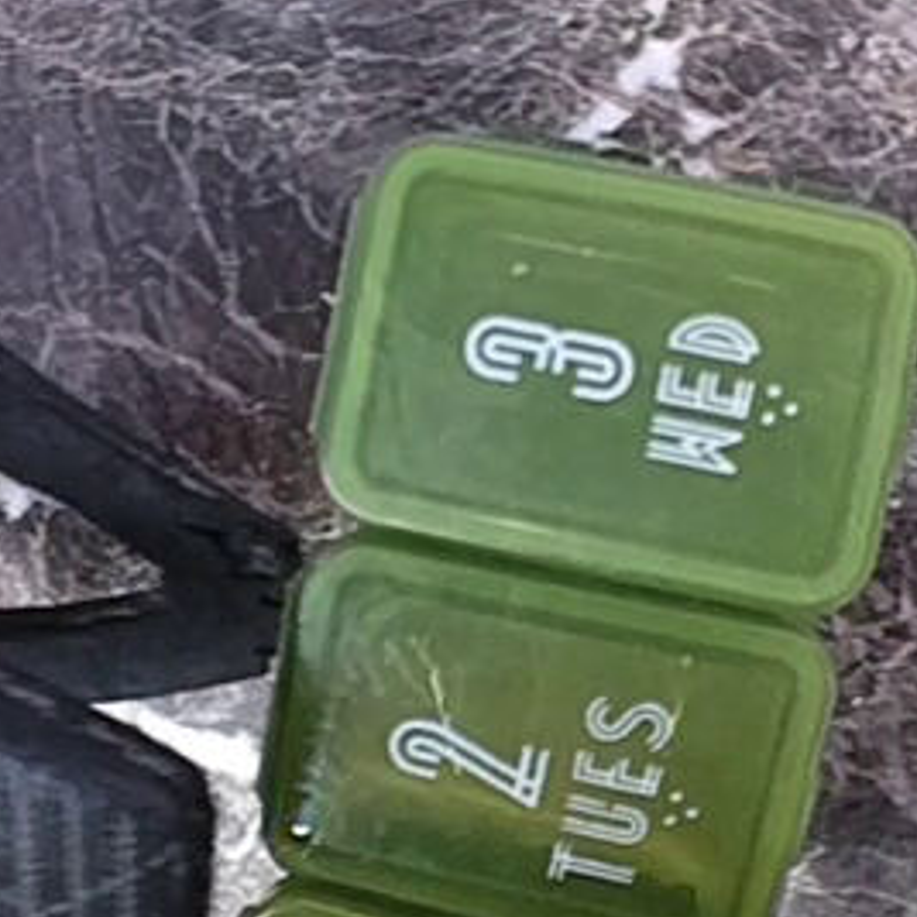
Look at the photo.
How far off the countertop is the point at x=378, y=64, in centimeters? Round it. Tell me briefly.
The point at x=378, y=64 is 0 cm above the countertop.
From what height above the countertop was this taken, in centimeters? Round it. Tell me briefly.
The lens's height over the countertop is 16 cm.
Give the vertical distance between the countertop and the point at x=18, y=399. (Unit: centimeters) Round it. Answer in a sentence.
Relative to the countertop, the height of the point at x=18, y=399 is 6 cm.
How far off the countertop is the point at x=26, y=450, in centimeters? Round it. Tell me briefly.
The point at x=26, y=450 is 6 cm above the countertop.
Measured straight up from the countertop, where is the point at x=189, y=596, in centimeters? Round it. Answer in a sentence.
Measured up from the countertop, the point at x=189, y=596 is at 5 cm.
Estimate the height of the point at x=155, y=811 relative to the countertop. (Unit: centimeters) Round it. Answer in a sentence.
Relative to the countertop, the height of the point at x=155, y=811 is 9 cm.
